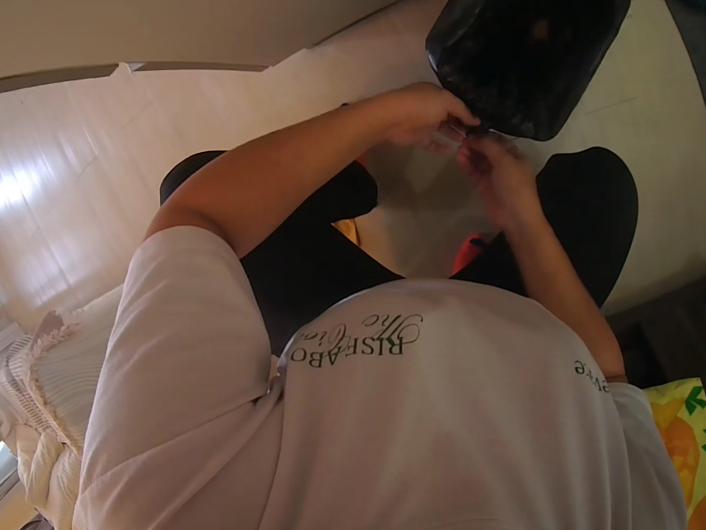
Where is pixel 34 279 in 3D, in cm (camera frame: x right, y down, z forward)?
(-155.2, 6.9, 125.8)

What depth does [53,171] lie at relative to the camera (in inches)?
35.55

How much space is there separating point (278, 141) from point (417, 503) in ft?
0.929

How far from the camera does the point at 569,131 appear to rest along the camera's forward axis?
0.616 meters

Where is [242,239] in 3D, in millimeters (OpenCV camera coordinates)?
(-96, -22, 301)

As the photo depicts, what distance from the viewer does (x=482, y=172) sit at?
0.407m

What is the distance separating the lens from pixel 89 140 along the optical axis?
32.66 inches

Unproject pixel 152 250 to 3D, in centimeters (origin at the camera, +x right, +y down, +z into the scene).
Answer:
(-14.1, -1.1, 22.6)

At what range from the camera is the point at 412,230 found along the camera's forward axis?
77.5 centimetres

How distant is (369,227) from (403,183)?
0.426 ft

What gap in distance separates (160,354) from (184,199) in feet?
0.508

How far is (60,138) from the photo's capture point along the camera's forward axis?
2.753ft

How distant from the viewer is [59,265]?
114.5cm

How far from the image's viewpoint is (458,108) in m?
0.337

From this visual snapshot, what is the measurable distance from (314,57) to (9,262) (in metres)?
1.928

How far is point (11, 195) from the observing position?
1.009 meters
